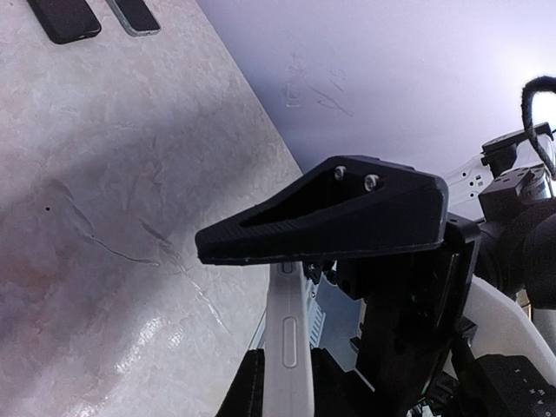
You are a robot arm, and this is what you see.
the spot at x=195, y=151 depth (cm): 38
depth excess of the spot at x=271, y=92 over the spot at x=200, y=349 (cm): 42
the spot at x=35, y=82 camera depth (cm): 20
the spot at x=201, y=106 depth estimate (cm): 43
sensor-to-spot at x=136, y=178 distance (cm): 28
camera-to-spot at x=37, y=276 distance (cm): 17
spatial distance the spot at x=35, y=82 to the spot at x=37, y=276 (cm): 17
